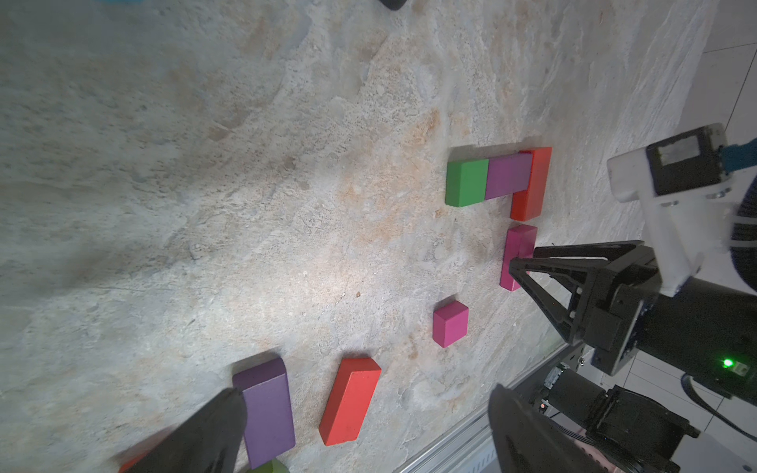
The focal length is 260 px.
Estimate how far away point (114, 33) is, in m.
0.095
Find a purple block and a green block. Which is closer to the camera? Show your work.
Purple block: pixel (508, 176), depth ≈ 21.4 cm
Green block: pixel (466, 174), depth ≈ 18.9 cm
Comparison: 18.9 < 21.4
Closer: green block
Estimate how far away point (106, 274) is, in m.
0.113
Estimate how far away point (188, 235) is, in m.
0.124
